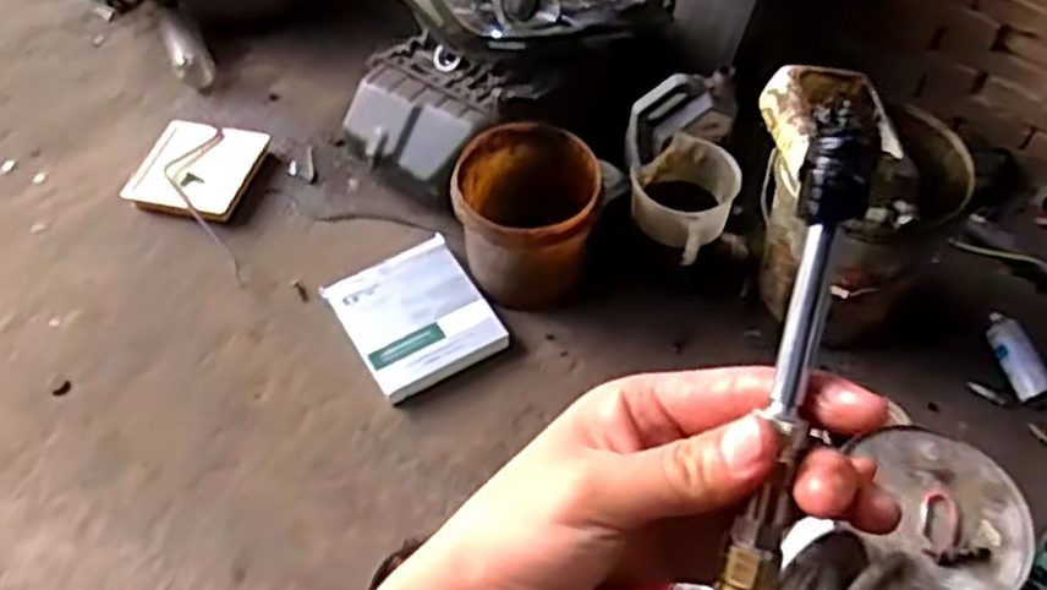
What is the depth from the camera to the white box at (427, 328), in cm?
174.8
